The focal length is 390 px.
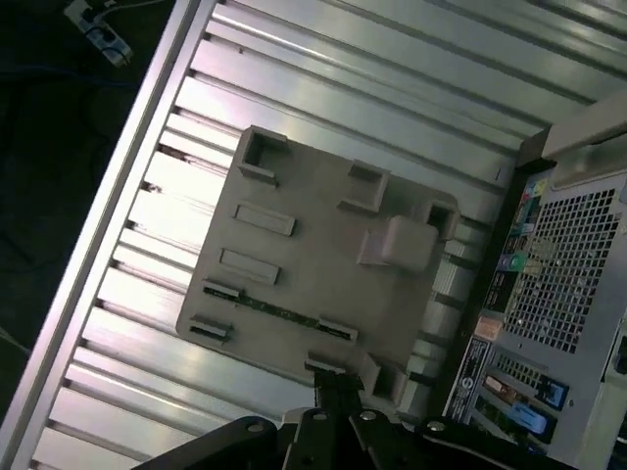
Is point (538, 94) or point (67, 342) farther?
point (538, 94)

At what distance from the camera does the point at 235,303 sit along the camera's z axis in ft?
1.15

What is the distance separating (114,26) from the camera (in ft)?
3.96

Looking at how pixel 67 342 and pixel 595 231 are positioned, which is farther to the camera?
pixel 67 342

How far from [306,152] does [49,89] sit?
1.22m

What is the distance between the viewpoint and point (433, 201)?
0.33m

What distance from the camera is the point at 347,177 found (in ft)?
1.20

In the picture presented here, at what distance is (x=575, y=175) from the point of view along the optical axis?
300 mm

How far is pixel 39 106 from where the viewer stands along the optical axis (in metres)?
1.19

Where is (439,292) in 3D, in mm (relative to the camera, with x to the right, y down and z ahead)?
(123, 50, 373)

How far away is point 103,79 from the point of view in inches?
47.13

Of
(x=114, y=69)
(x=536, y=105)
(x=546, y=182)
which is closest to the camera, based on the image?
(x=546, y=182)

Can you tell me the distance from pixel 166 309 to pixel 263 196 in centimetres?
14.1

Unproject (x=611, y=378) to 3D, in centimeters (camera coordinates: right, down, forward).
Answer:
(16.0, 7.3, 20.4)

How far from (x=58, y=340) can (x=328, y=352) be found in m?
0.26

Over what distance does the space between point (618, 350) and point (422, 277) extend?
0.17 metres

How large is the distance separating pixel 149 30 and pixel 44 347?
3.840 feet

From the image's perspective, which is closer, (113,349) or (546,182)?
(546,182)

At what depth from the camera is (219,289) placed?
13.27 inches

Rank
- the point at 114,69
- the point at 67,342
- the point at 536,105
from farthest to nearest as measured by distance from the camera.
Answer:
1. the point at 114,69
2. the point at 536,105
3. the point at 67,342

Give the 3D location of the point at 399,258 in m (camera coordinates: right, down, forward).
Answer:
(0.051, 0.010, 0.228)

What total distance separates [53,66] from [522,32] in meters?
1.30

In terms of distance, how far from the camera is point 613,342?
206 mm
